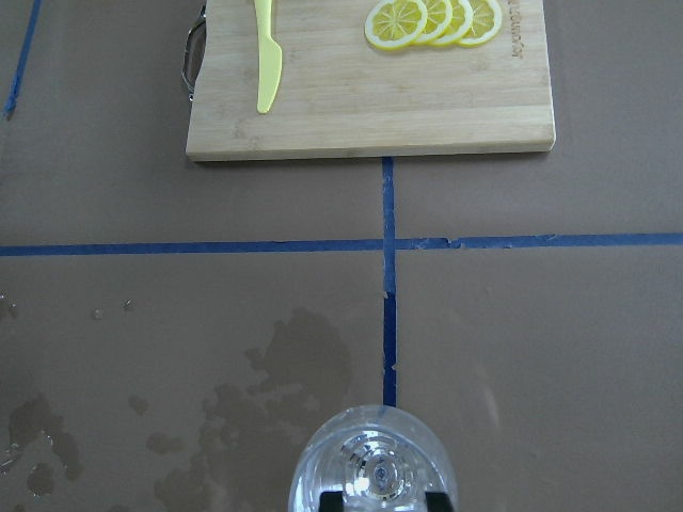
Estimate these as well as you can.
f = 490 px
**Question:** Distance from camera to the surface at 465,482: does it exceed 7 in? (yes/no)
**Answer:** Yes

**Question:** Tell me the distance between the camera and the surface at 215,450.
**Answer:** 15.6 in

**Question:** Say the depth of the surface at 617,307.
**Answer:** 15.3 in

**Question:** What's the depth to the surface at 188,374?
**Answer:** 16.4 in

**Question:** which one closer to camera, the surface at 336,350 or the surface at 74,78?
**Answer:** The surface at 336,350

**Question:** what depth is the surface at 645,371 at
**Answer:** 14.6 in

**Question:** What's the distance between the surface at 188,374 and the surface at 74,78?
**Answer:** 13.6 in

